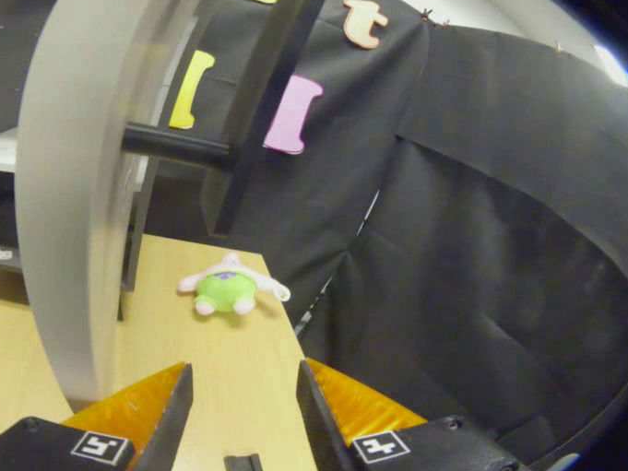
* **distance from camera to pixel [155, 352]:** 41.7 cm
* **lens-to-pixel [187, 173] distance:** 82.0 cm
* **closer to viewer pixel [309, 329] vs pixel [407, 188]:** Pixel [407, 188]
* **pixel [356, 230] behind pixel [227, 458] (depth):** 84.3 cm
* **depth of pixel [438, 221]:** 91.7 cm
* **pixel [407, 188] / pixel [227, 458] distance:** 99.7 cm
